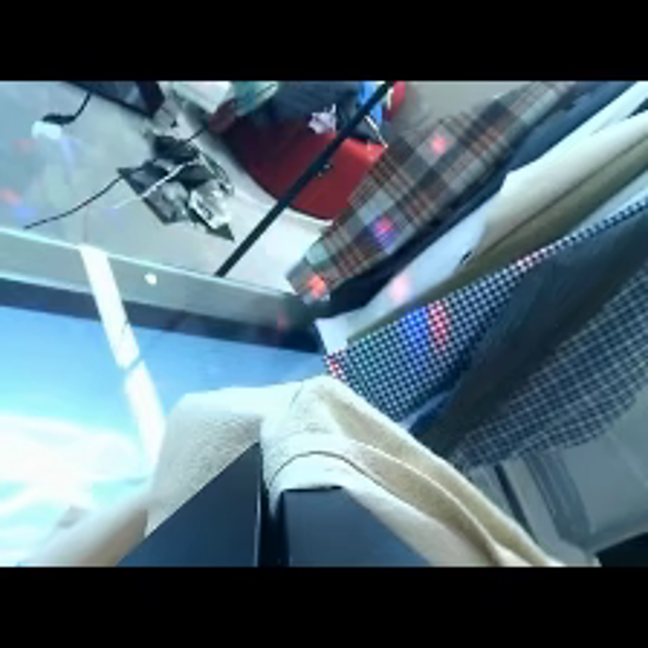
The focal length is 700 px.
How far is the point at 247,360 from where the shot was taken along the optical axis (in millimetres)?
852

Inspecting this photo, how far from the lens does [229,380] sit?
80.4 centimetres

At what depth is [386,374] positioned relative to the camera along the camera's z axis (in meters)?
0.859

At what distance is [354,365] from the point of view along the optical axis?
866 millimetres

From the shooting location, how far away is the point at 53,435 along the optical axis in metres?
0.600

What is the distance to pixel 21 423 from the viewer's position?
58.6 centimetres

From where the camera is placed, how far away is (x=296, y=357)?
0.927 m
